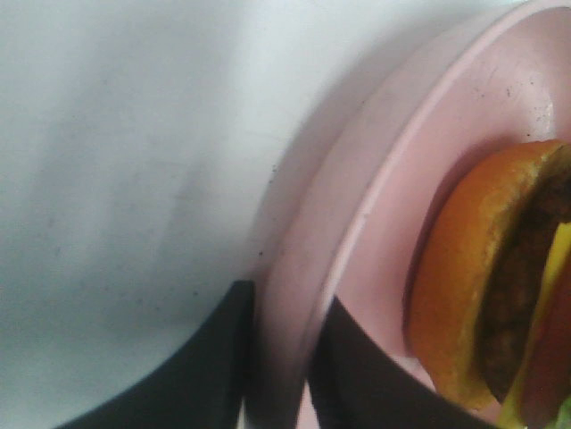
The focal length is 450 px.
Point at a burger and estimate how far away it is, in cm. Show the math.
Position in the image: (488, 326)
Opposite edges: (488, 156), (488, 404)
Size in the image = 404 - 156 = 248 px
Physical size ≈ 8.0 cm
Distance from the camera = focal length · physical size / size in the image = 450 · 8.0 / 248 = 14.5 cm
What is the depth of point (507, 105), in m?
0.15
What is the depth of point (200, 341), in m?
0.09
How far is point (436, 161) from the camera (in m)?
0.14
